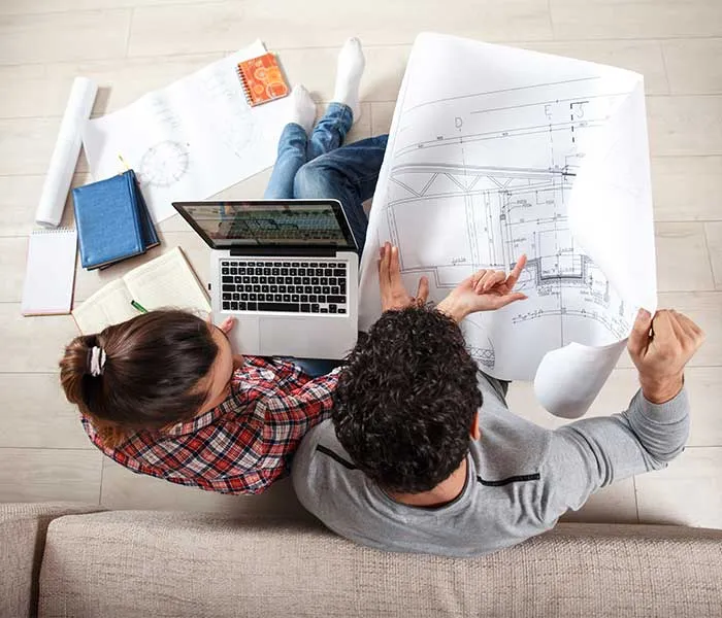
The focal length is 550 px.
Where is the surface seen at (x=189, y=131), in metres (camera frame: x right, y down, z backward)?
(-0.42, -0.43, -1.35)

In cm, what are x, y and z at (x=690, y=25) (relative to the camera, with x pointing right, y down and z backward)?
(77, -66, -129)

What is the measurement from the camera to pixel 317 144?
125 cm

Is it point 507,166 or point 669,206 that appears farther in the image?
point 669,206

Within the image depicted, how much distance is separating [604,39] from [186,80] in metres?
1.02

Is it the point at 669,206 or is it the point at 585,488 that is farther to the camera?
the point at 669,206

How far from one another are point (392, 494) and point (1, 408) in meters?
1.05

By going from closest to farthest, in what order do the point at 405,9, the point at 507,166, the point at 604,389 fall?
1. the point at 507,166
2. the point at 604,389
3. the point at 405,9

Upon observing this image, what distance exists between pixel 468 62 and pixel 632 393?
0.72 meters

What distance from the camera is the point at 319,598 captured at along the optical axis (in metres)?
0.81

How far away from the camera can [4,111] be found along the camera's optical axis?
1.45m

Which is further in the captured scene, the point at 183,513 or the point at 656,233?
the point at 656,233

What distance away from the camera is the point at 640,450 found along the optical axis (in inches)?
31.0

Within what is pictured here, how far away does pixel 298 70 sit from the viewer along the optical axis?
1368mm

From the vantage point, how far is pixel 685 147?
48.5 inches

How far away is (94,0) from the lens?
1.48m

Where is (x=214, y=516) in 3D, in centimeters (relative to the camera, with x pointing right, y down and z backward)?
(-25, 35, -94)

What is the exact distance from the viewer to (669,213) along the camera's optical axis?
3.94 feet

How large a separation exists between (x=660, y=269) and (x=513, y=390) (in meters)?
0.42

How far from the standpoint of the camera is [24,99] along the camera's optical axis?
1.45 meters

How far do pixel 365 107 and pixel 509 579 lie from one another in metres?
1.04

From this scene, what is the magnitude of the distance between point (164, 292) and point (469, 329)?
70 centimetres

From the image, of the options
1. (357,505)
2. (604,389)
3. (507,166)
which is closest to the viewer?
(357,505)
